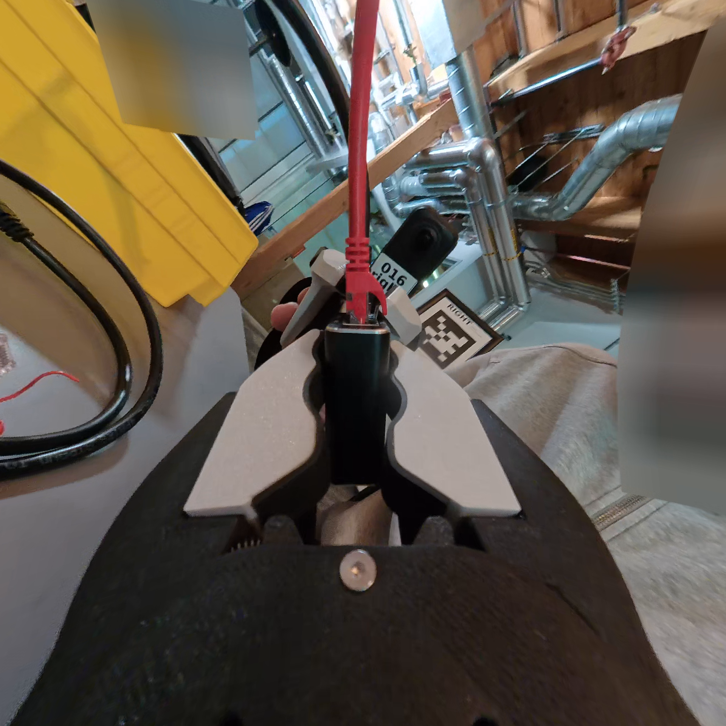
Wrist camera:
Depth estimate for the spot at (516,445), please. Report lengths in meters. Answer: The spot at (516,445) sits about 0.077m away.
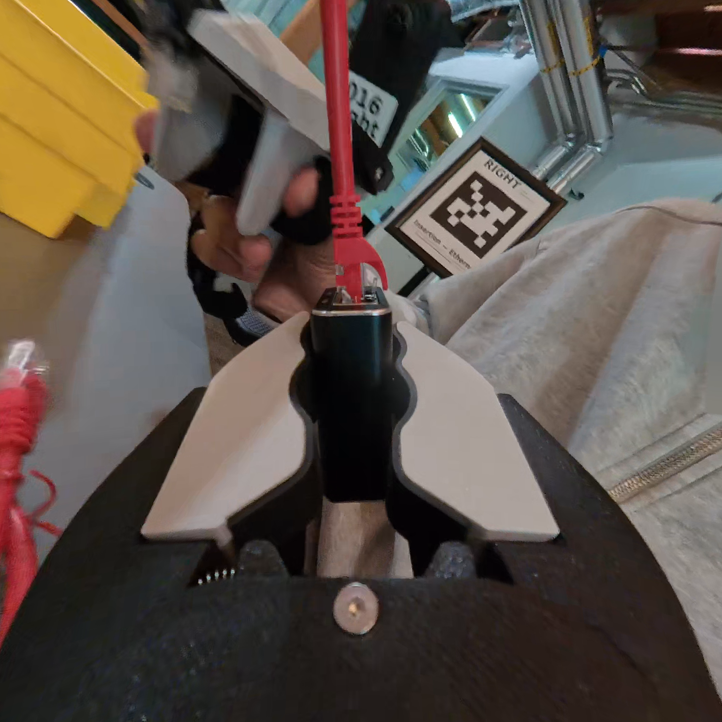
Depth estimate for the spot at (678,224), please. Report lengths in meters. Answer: The spot at (678,224) sits about 0.278m away.
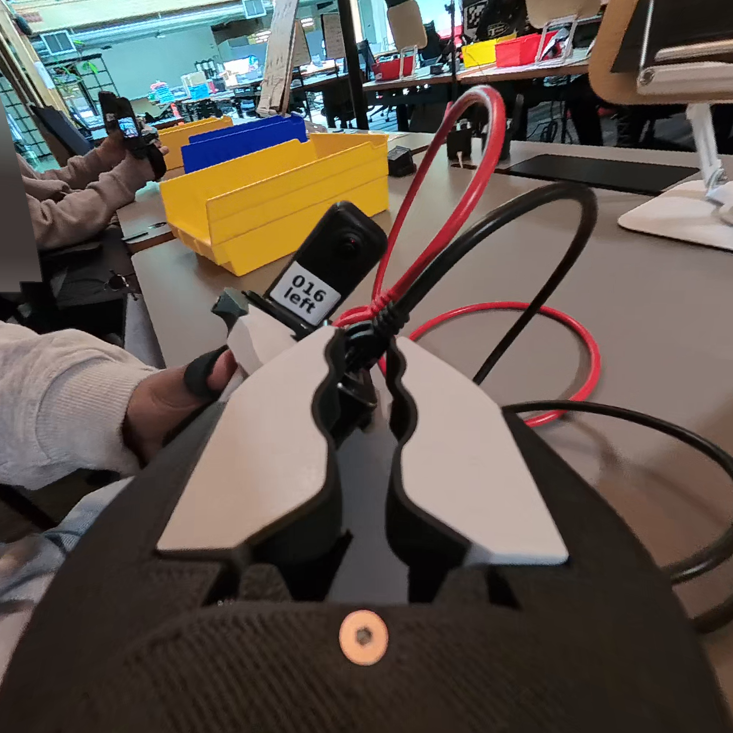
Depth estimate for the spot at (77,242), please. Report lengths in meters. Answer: The spot at (77,242) sits about 0.934m away.
